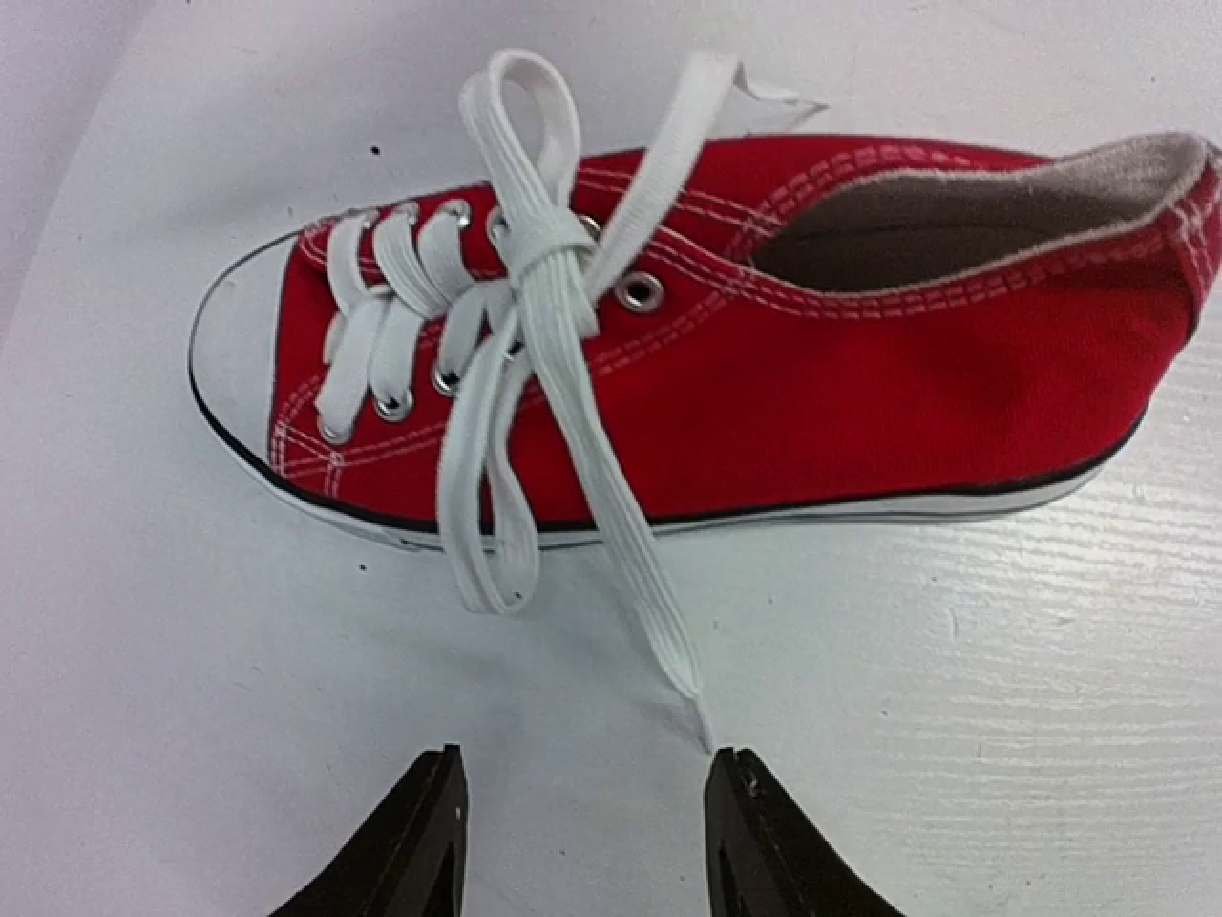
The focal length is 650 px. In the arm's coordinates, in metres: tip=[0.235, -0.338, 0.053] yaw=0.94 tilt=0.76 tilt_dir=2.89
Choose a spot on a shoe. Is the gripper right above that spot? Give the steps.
Shoe: at (690, 333)
Going straight down, the gripper lands at: (672, 722)
Gap right in the picture ≈ 0.014 m
Gap up in the picture ≈ 0.079 m
Picture right, in the arm's axes = (cos(yaw), sin(yaw)) = (cos(0.94), sin(0.94)) = (0.590, 0.808)
Picture up, in the arm's axes = (-sin(yaw), cos(yaw)) = (-0.808, 0.590)
Move = gap right × picture right + gap up × picture up = 0.014 × (0.590, 0.808) + 0.079 × (-0.808, 0.590) = (-0.056, 0.058) m
New position = tip + move = (0.235, -0.338) + (-0.056, 0.058) = (0.179, -0.280) m
Distance to move = √((-0.056)² + 0.058²) = 0.081 m
Lined up (within 0.02 m)? 0.081 ≥ 0.02, so no
